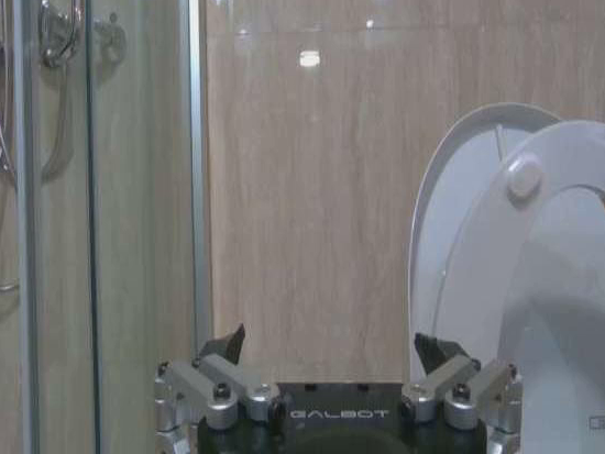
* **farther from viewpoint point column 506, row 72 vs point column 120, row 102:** point column 506, row 72
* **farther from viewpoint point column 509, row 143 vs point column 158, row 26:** point column 158, row 26
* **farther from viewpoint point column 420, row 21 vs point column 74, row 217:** point column 420, row 21
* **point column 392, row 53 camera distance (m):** 0.839
